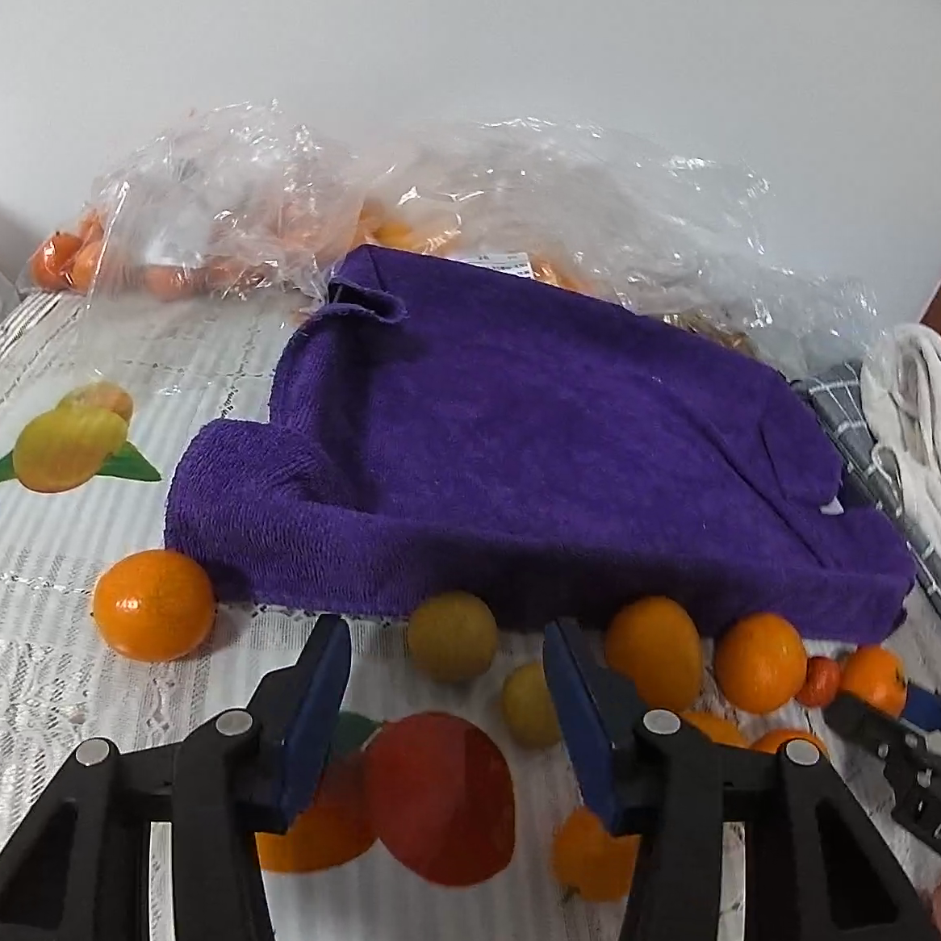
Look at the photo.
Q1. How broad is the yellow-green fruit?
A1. It's about 2.7cm across.

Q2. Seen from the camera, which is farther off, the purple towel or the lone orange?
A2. That's the purple towel.

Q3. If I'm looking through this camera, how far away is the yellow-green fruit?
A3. About 13.4cm from the camera.

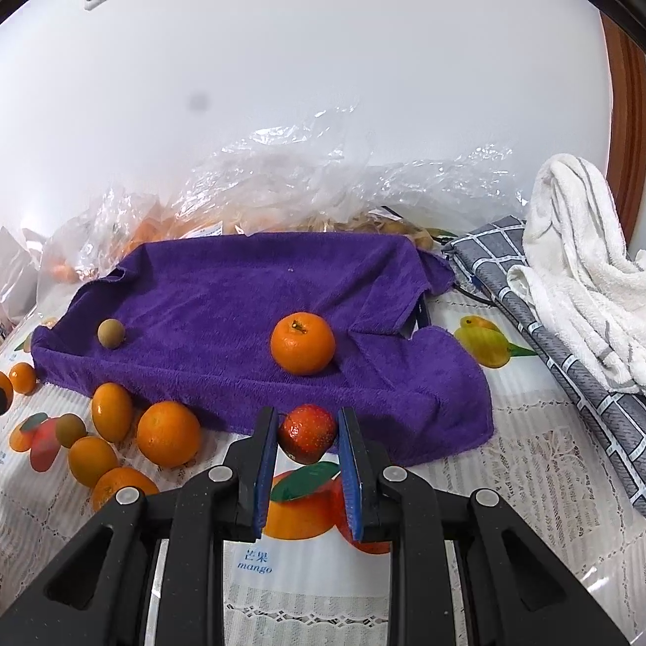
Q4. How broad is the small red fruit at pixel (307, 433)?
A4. It's about 2.0cm across.

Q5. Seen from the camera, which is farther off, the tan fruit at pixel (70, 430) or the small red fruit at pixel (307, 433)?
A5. That's the tan fruit.

